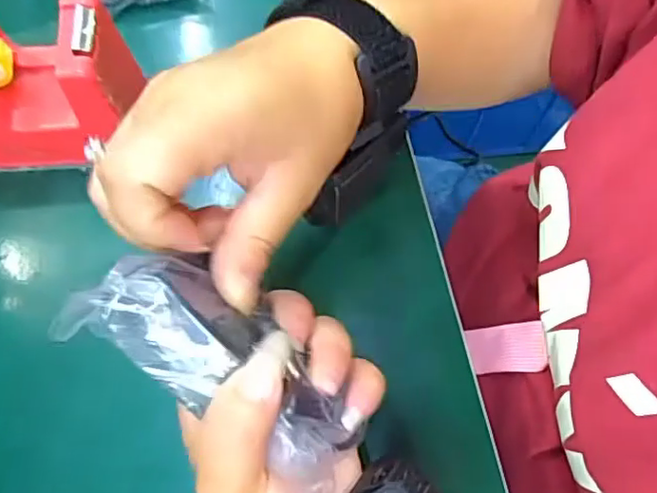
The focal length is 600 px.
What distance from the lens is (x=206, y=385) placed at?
0.197m

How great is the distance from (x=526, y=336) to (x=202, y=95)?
0.250 m

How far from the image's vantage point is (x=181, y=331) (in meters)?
0.190

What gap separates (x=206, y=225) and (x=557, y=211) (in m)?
0.150

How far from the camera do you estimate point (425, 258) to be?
320 millimetres

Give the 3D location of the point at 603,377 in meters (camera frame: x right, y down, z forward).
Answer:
(0.104, 0.050, 0.215)

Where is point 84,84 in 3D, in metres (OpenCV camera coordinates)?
(-0.105, -0.069, 0.277)

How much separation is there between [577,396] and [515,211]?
22.4 cm

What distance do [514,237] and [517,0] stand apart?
0.174 m

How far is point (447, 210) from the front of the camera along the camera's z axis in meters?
0.483

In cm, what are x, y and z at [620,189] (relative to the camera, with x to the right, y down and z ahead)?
(11.4, -2.1, 22.5)

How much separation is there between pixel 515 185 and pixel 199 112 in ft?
1.115

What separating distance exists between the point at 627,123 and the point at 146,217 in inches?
7.03

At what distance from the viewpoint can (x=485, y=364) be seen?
0.370m

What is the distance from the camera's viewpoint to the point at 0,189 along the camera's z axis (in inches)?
13.39

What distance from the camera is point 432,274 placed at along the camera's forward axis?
31.7 centimetres

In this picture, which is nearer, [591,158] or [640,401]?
[640,401]

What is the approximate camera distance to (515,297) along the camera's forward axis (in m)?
0.379

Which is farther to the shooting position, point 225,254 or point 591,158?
point 591,158

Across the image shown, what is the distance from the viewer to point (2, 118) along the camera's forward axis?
0.997 feet
